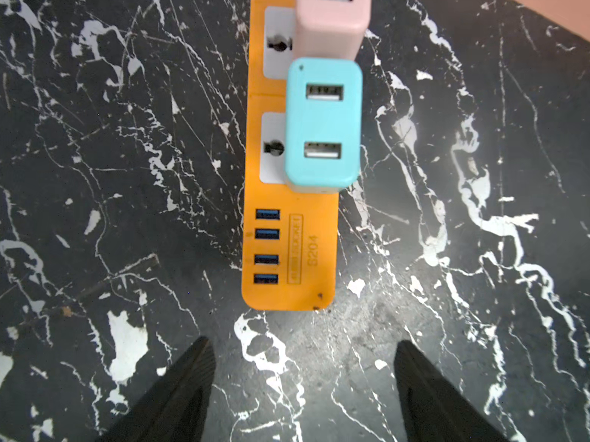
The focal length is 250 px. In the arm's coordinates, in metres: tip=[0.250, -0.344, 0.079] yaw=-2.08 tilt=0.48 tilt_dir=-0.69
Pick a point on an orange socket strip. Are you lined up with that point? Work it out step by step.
Orange socket strip: at (291, 222)
Where the gripper would land: (302, 318)
Error right in the image ~ -0.006 m
Error up in the image ~ 0.046 m
Image right, in the arm's axes = (cos(yaw), sin(yaw)) = (cos(-2.08), sin(-2.08)) = (-0.487, -0.873)
Image up, in the arm's axes = (-sin(yaw), cos(yaw)) = (0.873, -0.487)
Move = error right * image right + error up * image up = -0.006 * (-0.487, -0.873) + 0.046 * (0.873, -0.487) = (0.043, -0.017) m
Goal = tip + move = (0.250, -0.344) + (0.043, -0.017) = (0.293, -0.361) m
Length of the move = sqrt(0.043**2 + (-0.017)**2) = 0.046 m
Lined up (within 0.02 m)? 0.046 >= 0.02, so no
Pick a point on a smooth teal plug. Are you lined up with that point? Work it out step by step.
Smooth teal plug: at (323, 112)
Where the gripper would land: (302, 318)
Error right in the image ~ 0.004 m
Error up in the image ~ 0.080 m
Image right, in the arm's axes = (cos(yaw), sin(yaw)) = (cos(-2.08), sin(-2.08)) = (-0.487, -0.873)
Image up, in the arm's axes = (-sin(yaw), cos(yaw)) = (0.873, -0.487)
Move = error right * image right + error up * image up = 0.004 * (-0.487, -0.873) + 0.080 * (0.873, -0.487) = (0.068, -0.042) m
Goal = tip + move = (0.250, -0.344) + (0.068, -0.042) = (0.318, -0.386) m
Length of the move = sqrt(0.068**2 + (-0.042)**2) = 0.080 m
Lined up (within 0.02 m)? 0.080 >= 0.02, so no
